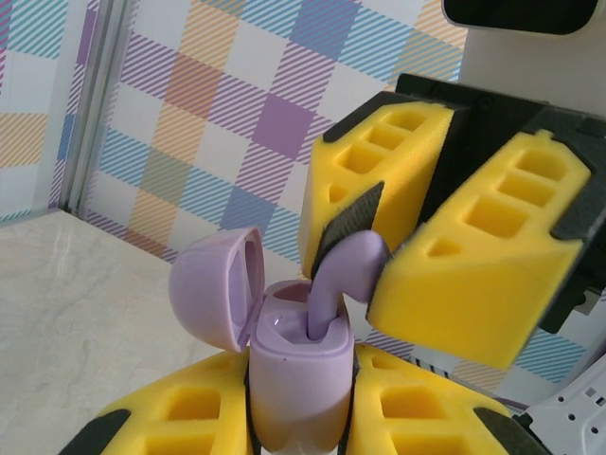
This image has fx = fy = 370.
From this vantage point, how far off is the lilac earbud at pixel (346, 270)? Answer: 7.2 centimeters
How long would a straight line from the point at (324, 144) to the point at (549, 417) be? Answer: 41.1 centimeters
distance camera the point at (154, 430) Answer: 5.8 centimeters
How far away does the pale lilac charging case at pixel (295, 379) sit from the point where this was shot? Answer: 6.5 centimeters
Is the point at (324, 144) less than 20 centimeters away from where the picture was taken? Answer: yes
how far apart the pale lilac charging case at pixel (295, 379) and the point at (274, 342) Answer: 0.8 centimeters
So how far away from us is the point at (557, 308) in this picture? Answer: 12.0 centimeters
